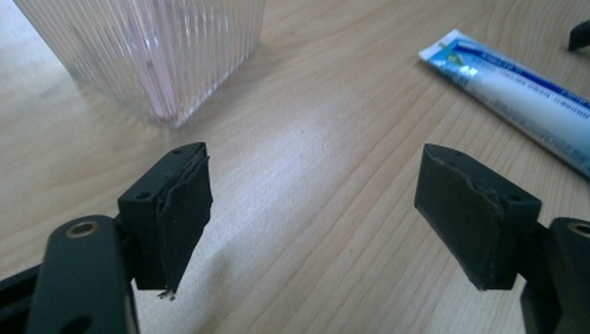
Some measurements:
<question>Quick one: depth of the tube located at (518, 95)?
A) 74.4 cm B) 38.7 cm C) 20.1 cm</question>
<answer>C)</answer>
<question>What's the distance to the surface at (160, 116) from the camera position?
A) 53.9 cm B) 29.4 cm C) 16.0 cm D) 8.7 cm</question>
<answer>C)</answer>
<question>how much behind the surface at (199, 96) is the surface at (507, 52)
A) 11.7 cm B) 8.2 cm</question>
<answer>B)</answer>
<question>Give me the depth of the surface at (368, 18).
A) 47.8 cm B) 25.1 cm</question>
<answer>B)</answer>
<question>How far from the camera would you say the surface at (412, 110) is?
A) 88.4 cm B) 54.7 cm C) 20.9 cm D) 33.8 cm</question>
<answer>C)</answer>
<question>Okay, the surface at (311, 123) versus the surface at (358, 38): which one's closer to the camera?
A) the surface at (311, 123) B) the surface at (358, 38)</question>
<answer>A)</answer>
